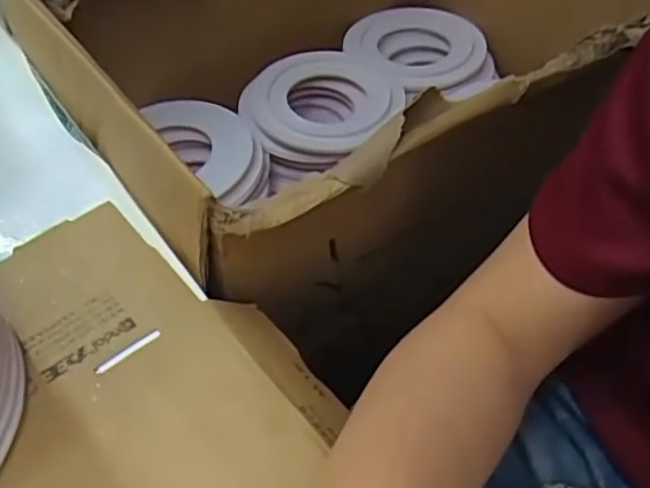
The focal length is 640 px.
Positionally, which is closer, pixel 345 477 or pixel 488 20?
pixel 345 477

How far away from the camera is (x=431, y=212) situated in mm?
524

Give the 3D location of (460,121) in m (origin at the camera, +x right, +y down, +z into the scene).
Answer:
(0.092, -0.082, 0.444)

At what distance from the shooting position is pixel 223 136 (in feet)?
2.624

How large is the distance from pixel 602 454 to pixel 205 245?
291 mm

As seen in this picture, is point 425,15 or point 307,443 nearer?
point 307,443

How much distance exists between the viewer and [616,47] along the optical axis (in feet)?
1.627

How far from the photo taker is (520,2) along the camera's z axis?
0.955 meters

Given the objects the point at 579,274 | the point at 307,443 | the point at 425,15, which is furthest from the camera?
the point at 425,15

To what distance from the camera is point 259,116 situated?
0.789m

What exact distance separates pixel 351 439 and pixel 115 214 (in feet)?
0.802

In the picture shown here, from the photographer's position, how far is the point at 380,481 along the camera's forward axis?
27.0 centimetres

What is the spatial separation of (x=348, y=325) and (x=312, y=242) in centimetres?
15.2

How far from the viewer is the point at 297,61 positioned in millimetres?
864

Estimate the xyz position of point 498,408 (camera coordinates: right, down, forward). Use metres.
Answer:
(0.092, 0.088, 0.336)

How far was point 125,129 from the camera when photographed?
0.438 meters

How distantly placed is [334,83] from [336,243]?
18.45 inches

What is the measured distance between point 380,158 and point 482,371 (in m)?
0.157

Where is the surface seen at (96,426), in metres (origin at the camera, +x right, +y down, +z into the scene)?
(-0.131, 0.105, 0.354)

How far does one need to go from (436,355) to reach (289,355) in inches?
4.31

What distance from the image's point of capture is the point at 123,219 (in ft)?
1.457

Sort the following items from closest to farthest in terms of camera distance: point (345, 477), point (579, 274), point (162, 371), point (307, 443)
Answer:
point (345, 477) → point (579, 274) → point (307, 443) → point (162, 371)

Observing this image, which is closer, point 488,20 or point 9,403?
point 9,403
